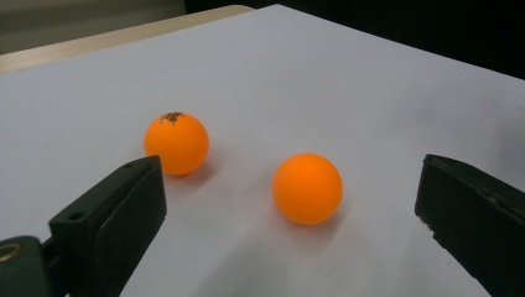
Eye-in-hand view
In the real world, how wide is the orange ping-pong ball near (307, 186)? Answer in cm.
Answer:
About 3.7 centimetres.
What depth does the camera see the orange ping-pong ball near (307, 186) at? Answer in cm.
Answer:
I'd estimate 13.7 centimetres.
